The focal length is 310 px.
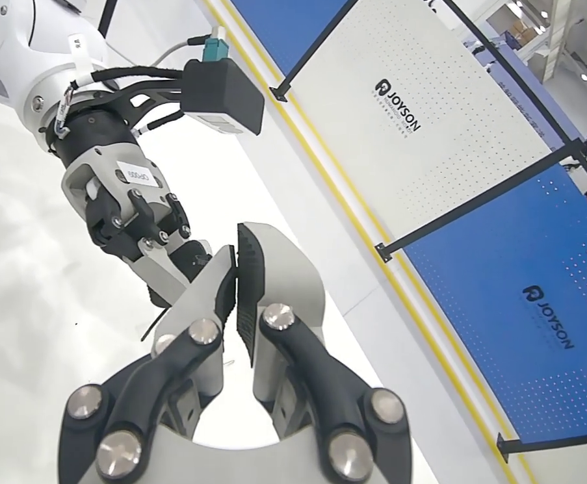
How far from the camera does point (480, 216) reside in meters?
1.852

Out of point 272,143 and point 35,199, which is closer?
point 35,199

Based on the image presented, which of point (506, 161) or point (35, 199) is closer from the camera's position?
point (35, 199)

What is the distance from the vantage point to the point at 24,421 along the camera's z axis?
0.796 feet

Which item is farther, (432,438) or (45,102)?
(432,438)

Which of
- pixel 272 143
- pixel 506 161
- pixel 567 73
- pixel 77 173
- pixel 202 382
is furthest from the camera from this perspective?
pixel 567 73

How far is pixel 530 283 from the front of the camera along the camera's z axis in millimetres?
1830

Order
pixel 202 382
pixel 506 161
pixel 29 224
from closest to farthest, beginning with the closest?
pixel 202 382, pixel 29 224, pixel 506 161

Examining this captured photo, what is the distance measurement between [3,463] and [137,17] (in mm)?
2145

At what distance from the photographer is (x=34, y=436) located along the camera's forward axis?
0.244 m

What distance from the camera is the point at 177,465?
5.5cm

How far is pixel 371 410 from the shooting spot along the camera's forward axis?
7.2cm

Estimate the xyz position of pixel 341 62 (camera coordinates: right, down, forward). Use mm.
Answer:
(289, -1098, 1970)

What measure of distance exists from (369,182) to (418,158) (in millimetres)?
332

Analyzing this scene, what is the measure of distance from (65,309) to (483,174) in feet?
6.337

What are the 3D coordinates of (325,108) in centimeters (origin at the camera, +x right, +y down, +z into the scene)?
(19.4, -85.8, 210.9)

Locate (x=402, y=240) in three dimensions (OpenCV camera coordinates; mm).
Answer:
(653, 20, 2094)

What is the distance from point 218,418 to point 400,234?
1899mm

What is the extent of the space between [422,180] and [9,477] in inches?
79.66

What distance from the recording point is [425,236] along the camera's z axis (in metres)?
2.033

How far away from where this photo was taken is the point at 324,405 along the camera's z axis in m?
0.070

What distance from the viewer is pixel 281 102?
2.188 m

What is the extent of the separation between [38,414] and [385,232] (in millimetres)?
2066
